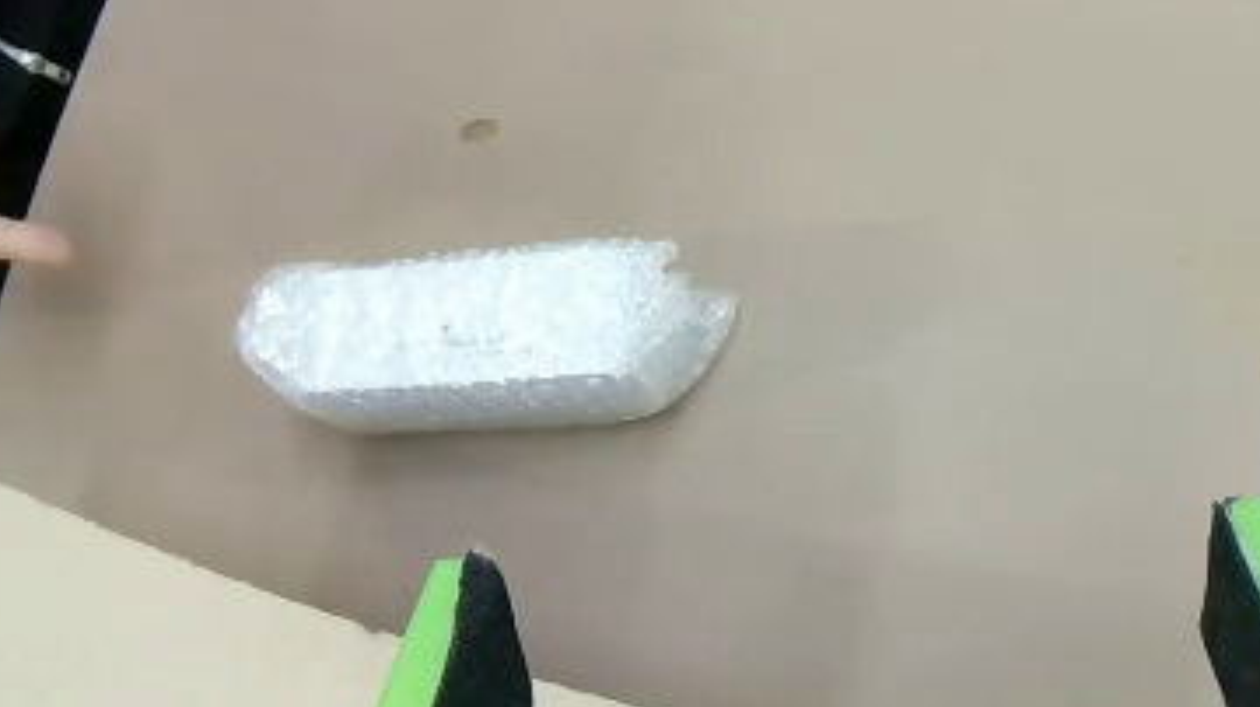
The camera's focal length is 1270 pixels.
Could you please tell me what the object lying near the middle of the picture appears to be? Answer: A bubble-wrapped package
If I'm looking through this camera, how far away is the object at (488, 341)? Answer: 44.2 cm
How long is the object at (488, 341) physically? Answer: 19.2 cm
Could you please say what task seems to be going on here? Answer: Probably picking up the wrapped item
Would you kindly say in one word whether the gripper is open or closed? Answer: Open
